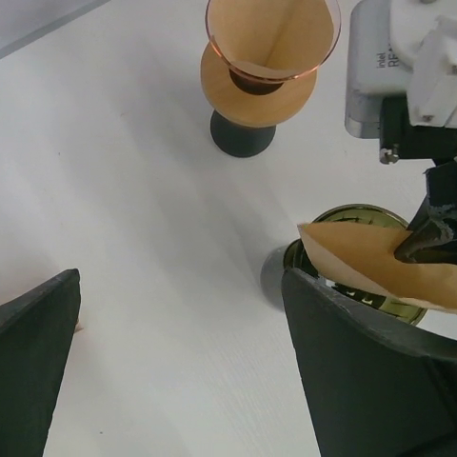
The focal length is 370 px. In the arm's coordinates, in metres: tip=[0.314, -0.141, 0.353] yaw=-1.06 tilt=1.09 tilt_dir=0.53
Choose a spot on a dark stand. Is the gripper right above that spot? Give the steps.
Dark stand: at (242, 142)
Going straight down, the gripper lands at: (194, 300)
Error right in the picture ≈ 0.065 m
Error up in the picture ≈ 0.200 m
Picture right, in the arm's axes = (cos(yaw), sin(yaw)) = (cos(-1.06), sin(-1.06)) = (0.489, -0.872)
Picture up, in the arm's axes = (-sin(yaw), cos(yaw)) = (0.872, 0.489)
Move = error right * picture right + error up * picture up = 0.065 * (0.489, -0.872) + 0.200 * (0.872, 0.489) = (0.206, 0.041) m
New position = tip + move = (0.314, -0.141) + (0.206, 0.041) = (0.520, -0.100) m
Length of the move = sqrt(0.206^2 + 0.041^2) = 0.210 m
Lined up (within 0.02 m)? 0.210 >= 0.02, so no
